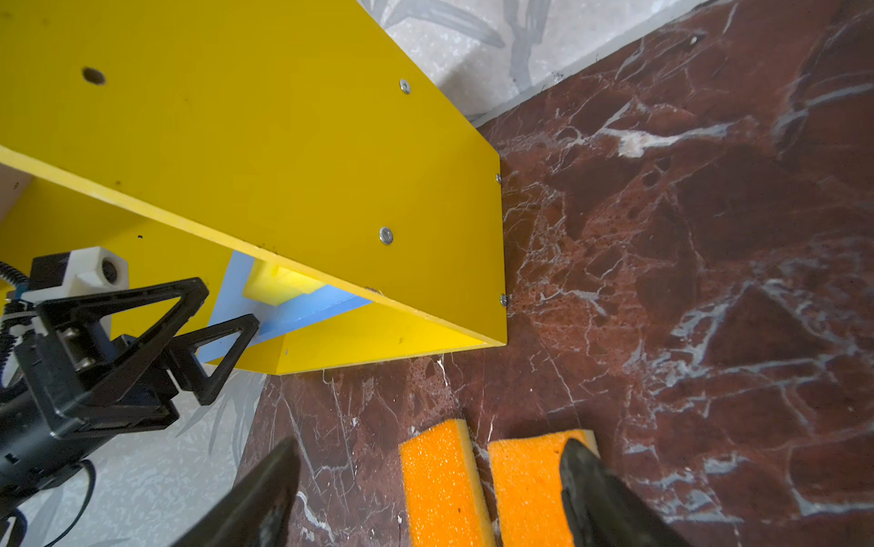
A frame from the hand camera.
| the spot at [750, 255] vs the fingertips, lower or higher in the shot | Higher. |
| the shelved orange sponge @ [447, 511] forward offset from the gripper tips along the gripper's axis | 71 mm. |
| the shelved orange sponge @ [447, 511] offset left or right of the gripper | Right by 19 mm. |
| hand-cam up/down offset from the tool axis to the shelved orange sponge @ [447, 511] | Down by 167 mm. |
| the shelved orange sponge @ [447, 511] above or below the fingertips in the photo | Below. |
